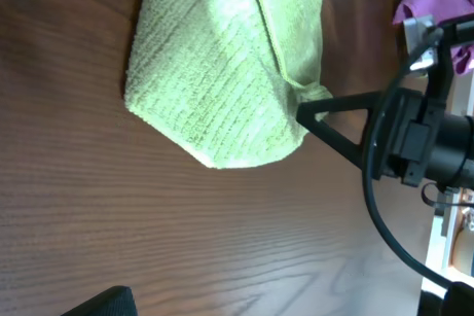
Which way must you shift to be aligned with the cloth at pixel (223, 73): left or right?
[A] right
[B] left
[B] left

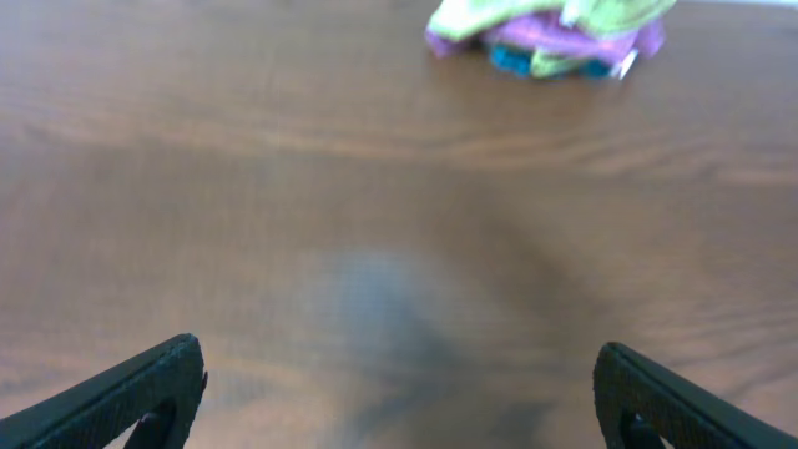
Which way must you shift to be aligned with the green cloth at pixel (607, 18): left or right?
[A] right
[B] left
[A] right

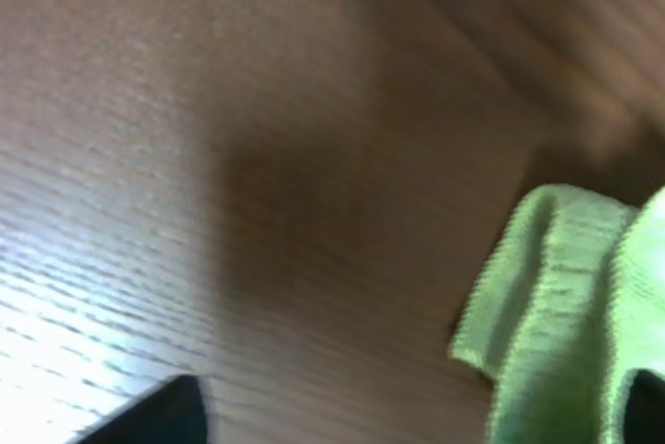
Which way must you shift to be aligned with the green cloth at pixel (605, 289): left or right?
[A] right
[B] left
[A] right

